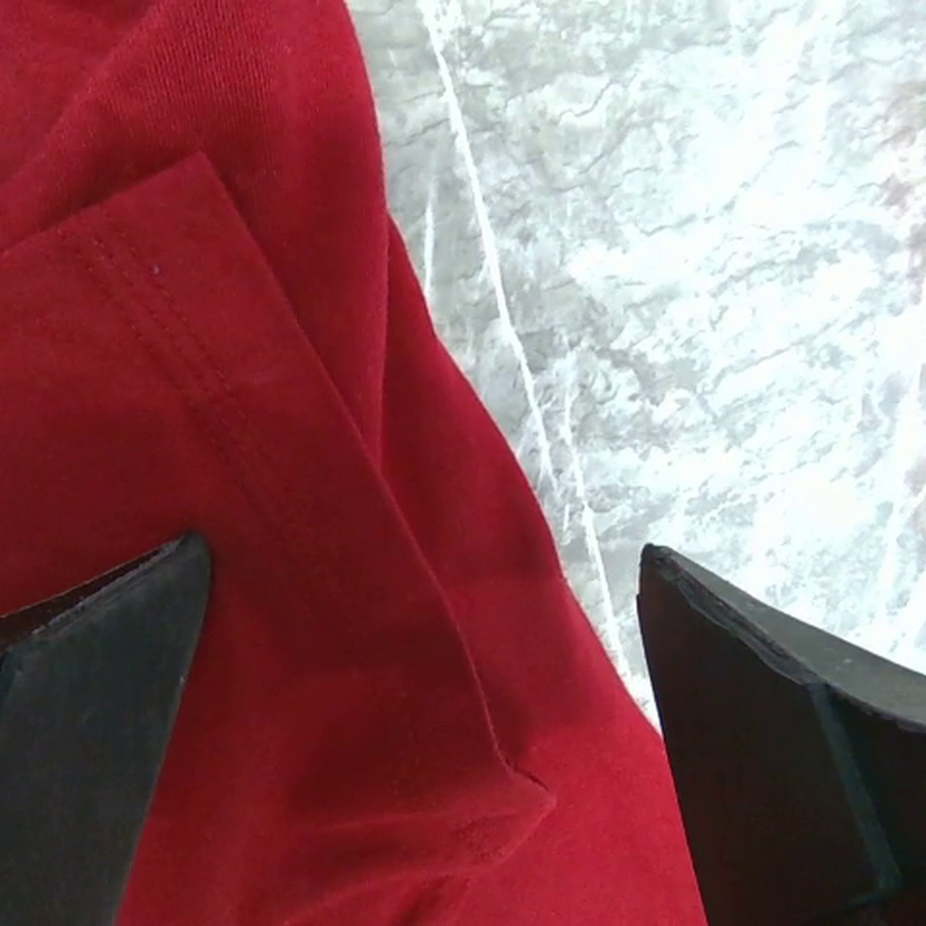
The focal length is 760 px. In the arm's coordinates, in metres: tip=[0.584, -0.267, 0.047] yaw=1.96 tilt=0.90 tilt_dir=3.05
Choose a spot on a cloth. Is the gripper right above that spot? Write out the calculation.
Cloth: at (317, 483)
Spot straight below the gripper: (395, 547)
Offset right in the picture ≈ -0.016 m
Offset up in the picture ≈ 0.014 m
Picture right, in the arm's axes = (cos(yaw), sin(yaw)) = (cos(1.96), sin(1.96)) = (-0.379, 0.925)
Picture up, in the arm's axes = (-sin(yaw), cos(yaw)) = (-0.925, -0.379)
Move = offset right × picture right + offset up × picture up = -0.016 × (-0.379, 0.925) + 0.014 × (-0.925, -0.379) = (-0.007, -0.020) m
Goal = tip + move = (0.584, -0.267) + (-0.007, -0.020) = (0.577, -0.287) m
Length of the move = √((-0.007)² + (-0.020)²) = 0.021 m
Lined up (within 0.02 m)? 0.021 ≥ 0.02, so no
